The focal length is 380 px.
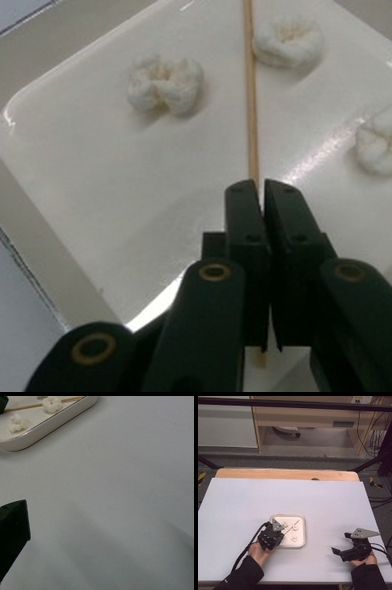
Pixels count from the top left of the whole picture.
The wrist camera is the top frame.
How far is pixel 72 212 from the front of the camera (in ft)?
0.401

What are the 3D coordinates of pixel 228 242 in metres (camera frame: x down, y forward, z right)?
(0.009, 0.077, 0.007)

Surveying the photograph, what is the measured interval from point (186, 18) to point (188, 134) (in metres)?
0.053

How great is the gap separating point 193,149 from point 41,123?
0.181 feet

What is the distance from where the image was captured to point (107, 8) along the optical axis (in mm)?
144

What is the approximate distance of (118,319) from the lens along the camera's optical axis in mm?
109

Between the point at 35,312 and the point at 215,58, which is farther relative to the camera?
the point at 215,58

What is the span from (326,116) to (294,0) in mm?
55

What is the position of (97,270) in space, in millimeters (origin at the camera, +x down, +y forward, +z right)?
(22, 115, -29)

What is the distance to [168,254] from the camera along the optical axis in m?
0.114

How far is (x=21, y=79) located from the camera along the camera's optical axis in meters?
0.140

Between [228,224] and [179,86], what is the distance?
0.194ft

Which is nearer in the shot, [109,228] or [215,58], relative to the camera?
[109,228]

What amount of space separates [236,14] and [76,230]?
101 millimetres

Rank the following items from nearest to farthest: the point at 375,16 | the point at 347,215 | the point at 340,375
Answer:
the point at 340,375, the point at 347,215, the point at 375,16

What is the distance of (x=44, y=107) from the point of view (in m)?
0.138

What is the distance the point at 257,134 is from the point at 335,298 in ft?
0.246

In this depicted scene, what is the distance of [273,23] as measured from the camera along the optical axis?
13.0 centimetres

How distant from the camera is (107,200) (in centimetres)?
12.3

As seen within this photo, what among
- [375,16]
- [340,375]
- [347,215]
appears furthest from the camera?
[375,16]

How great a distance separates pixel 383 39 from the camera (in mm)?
136

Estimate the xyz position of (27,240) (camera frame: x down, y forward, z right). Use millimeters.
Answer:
(12, 108, -47)

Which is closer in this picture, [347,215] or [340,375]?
[340,375]
